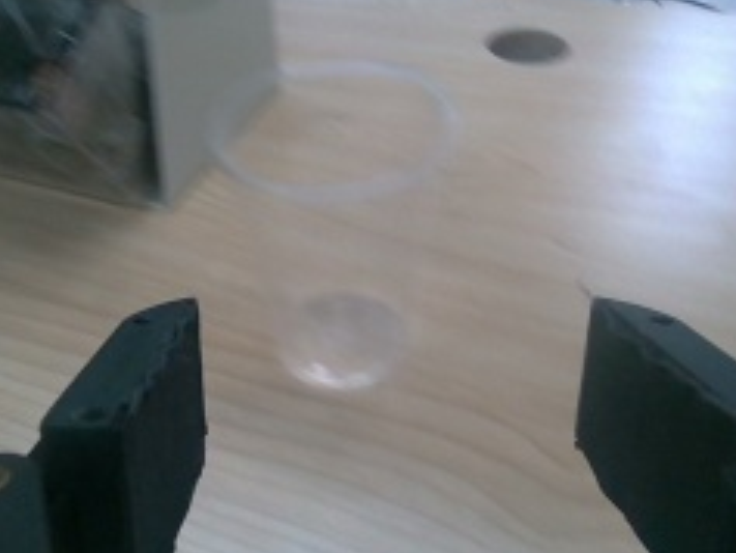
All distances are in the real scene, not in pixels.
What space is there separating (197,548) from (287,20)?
1.235ft

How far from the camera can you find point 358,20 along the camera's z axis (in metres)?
0.47

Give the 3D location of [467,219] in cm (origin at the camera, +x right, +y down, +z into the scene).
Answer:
(4.4, -2.6, 30.8)

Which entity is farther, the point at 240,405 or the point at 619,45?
the point at 619,45

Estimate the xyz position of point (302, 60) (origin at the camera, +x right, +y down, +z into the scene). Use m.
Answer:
(-0.041, -0.134, 0.425)

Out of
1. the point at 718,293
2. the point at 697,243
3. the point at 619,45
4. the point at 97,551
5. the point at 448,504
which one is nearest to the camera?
the point at 97,551

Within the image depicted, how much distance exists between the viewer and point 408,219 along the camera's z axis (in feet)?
0.61

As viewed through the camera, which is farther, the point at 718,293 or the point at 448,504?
the point at 718,293

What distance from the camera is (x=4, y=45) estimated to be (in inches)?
11.34

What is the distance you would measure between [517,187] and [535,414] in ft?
0.42

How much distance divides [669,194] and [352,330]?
0.603ft

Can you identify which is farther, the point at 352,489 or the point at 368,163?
the point at 368,163

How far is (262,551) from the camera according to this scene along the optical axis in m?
0.20

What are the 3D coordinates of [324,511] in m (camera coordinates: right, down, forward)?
(-0.014, 0.073, 0.206)

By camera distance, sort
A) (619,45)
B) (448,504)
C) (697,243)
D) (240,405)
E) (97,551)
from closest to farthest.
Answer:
(97,551)
(448,504)
(240,405)
(697,243)
(619,45)

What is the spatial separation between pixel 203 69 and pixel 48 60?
0.07m

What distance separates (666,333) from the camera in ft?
0.29

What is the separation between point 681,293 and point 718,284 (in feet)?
0.06

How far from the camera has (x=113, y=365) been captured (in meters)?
0.08

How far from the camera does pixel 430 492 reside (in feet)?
0.69

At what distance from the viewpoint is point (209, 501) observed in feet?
0.68

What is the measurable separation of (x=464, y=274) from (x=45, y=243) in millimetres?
187

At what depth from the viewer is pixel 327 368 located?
238mm
